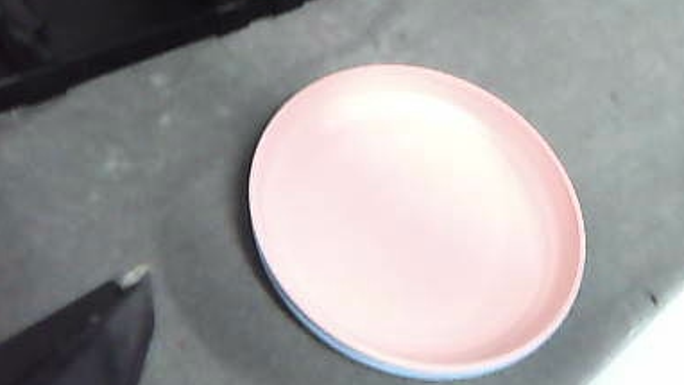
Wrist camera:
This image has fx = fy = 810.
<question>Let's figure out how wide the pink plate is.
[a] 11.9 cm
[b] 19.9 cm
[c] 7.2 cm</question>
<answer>b</answer>
